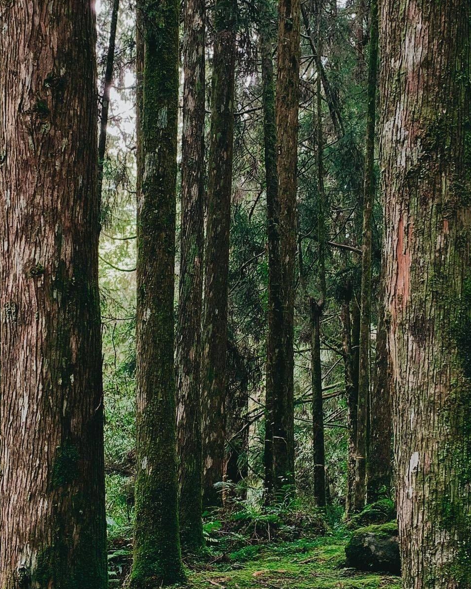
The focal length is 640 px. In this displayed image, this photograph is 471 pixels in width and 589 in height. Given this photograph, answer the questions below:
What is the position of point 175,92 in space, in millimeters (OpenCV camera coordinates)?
(-607, -2043, 6474)

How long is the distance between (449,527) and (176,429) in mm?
5661

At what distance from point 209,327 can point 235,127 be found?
225 inches

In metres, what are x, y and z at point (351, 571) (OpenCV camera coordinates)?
(1.18, 2.83, 6.57)

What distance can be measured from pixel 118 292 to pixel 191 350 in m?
14.4

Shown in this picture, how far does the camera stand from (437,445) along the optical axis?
3.23 metres

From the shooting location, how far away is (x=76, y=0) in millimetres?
4266

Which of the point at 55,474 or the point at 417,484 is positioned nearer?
the point at 417,484

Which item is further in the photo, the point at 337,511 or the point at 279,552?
the point at 337,511

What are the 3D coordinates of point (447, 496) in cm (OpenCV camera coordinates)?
(105, 100, 318)

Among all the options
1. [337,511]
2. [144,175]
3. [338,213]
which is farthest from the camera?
[338,213]

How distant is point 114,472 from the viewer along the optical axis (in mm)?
14353

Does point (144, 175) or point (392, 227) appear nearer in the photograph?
point (392, 227)

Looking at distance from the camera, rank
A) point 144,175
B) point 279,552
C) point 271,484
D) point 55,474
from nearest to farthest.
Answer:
1. point 55,474
2. point 144,175
3. point 279,552
4. point 271,484

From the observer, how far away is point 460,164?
3396mm

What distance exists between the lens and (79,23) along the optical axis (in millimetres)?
4279

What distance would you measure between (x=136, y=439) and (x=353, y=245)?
463 inches

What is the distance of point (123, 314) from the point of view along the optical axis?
2132 centimetres

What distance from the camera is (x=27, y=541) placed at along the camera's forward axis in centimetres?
395

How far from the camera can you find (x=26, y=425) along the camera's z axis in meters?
4.00

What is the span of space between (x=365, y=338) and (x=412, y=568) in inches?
261

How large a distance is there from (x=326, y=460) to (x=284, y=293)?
33.4ft

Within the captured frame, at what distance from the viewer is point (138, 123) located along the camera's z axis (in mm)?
12410
